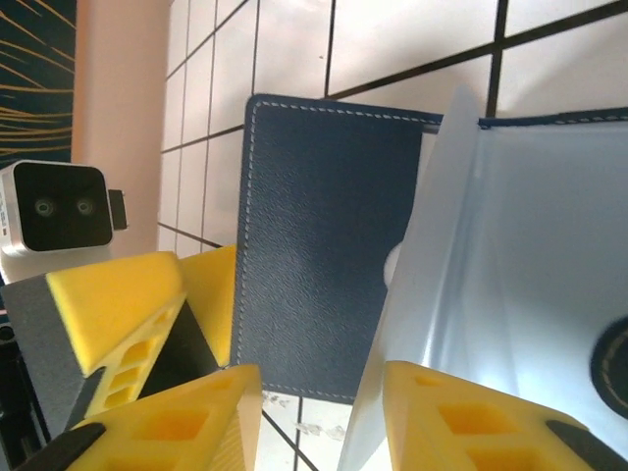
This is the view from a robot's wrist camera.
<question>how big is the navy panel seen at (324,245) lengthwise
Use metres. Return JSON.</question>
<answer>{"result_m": 0.10}</answer>
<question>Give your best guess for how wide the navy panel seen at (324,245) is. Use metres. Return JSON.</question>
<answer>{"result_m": 0.05}</answer>
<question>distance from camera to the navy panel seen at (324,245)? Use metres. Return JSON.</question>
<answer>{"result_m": 0.13}</answer>
